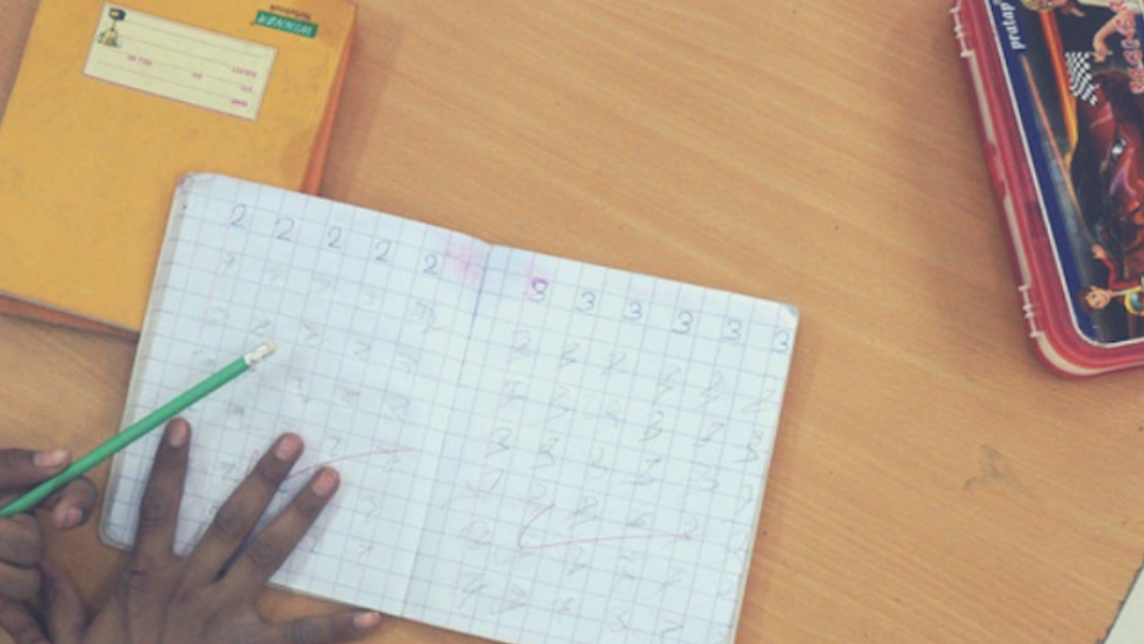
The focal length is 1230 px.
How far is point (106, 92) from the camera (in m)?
0.561
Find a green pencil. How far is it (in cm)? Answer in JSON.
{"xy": [138, 430], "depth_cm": 53.3}
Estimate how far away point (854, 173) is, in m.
0.565
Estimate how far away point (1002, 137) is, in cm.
54.9
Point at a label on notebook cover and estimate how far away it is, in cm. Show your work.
Position in the image: (180, 61)
Edge pixels: (92, 39), (267, 84)
Size in pixels = √((267 - 92)² + (84 - 39)²) = 181 px
Actual size ≈ 8.2 cm
Depth = focal length · actual size / size in pixels = 1230 · 8.2 / 181 = 55.7 cm
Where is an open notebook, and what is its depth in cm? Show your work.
Position in the image: (474, 424)
Edge pixels: (152, 302), (754, 531)
Size in pixels = √((754 - 152)² + (531 - 302)²) = 644 px
Actual size ≈ 28.8 cm
Depth = focal length · actual size / size in pixels = 1230 · 28.8 / 644 = 55.0 cm
